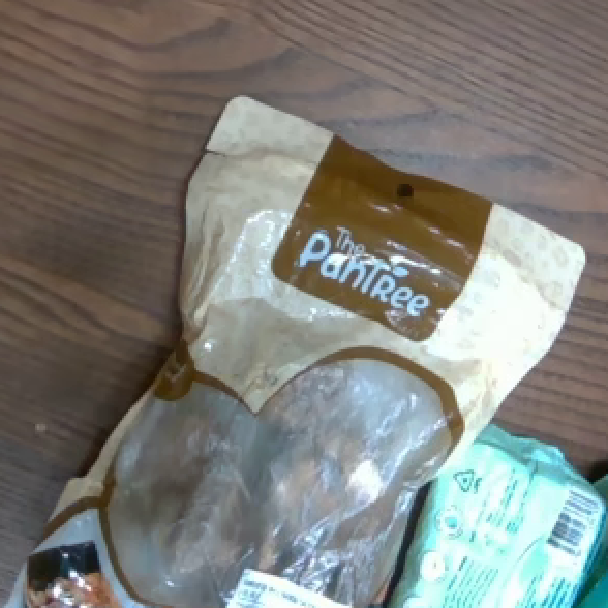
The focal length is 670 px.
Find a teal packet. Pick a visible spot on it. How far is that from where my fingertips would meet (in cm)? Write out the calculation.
Where the fingertips would meet: at (270, 522), depth ~ 9.5 cm
Teal packet: at (511, 520), depth ~ 27.0 cm
Forward = object depth - fingertip depth = 27.0 - 9.5 = 17.5 cm
Right of the fingertips ~ 9.6 cm
Down from the fingertips ~ 6.1 cm
Distance = sqrt(forward**2 + right**2 + down**2) = sqrt(17.5**2 + 9.6**2 + 6.1**2) = 20.9 cm
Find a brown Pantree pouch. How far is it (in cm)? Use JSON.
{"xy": [379, 290], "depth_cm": 25.2}
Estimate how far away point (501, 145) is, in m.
0.282
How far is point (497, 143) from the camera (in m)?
0.282
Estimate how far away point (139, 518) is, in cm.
24.8
